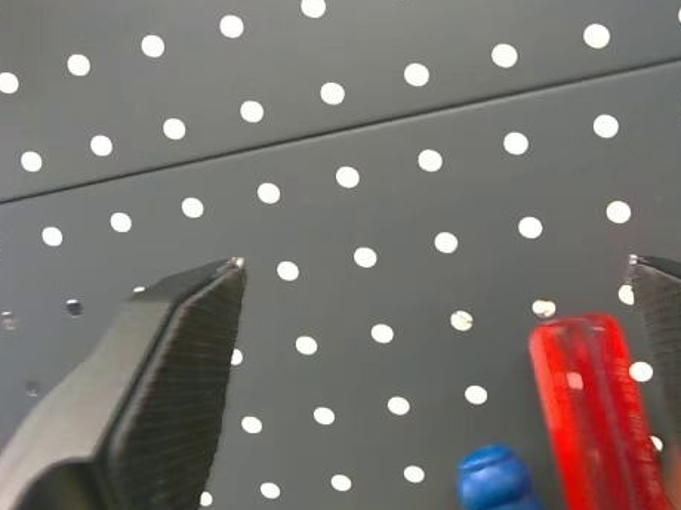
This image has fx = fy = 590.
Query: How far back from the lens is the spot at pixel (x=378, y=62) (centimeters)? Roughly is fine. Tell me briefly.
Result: The estimated depth of the spot at pixel (x=378, y=62) from the camera is 16 cm.
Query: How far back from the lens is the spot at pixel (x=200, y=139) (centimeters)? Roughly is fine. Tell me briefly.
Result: The estimated depth of the spot at pixel (x=200, y=139) from the camera is 17 cm.
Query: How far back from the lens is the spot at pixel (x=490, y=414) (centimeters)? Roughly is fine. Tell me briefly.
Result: The estimated depth of the spot at pixel (x=490, y=414) from the camera is 17 cm.
